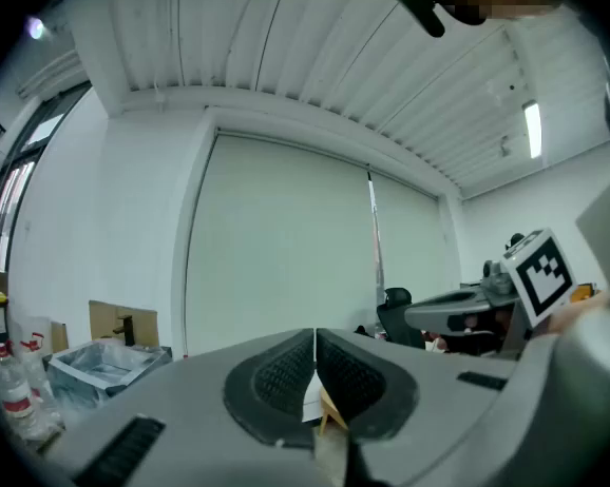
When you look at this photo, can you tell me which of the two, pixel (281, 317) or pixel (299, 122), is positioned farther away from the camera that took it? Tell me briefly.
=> For pixel (281, 317) versus pixel (299, 122), the deeper object is pixel (299, 122).
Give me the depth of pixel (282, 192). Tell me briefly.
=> Pixel (282, 192) lies at roughly 1.42 meters from the camera.
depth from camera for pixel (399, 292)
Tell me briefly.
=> The distance from the camera to pixel (399, 292) is 1.30 meters.
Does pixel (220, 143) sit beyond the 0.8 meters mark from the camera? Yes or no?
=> Yes
